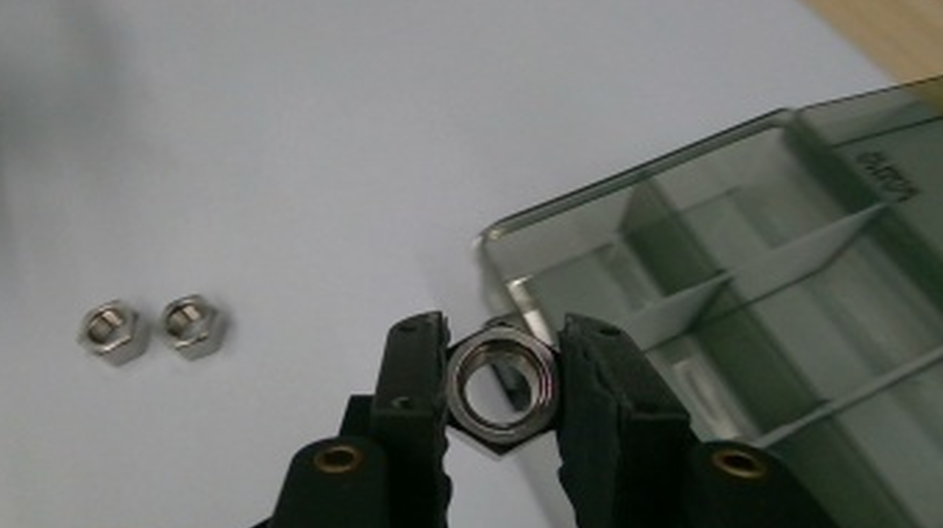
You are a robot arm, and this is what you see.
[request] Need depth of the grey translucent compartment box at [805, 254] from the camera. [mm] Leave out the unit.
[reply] 209
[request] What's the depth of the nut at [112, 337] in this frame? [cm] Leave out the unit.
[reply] 22.9
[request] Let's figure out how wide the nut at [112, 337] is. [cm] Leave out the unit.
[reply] 2.4
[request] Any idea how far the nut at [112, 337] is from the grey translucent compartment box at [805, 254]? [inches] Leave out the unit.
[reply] 10.0
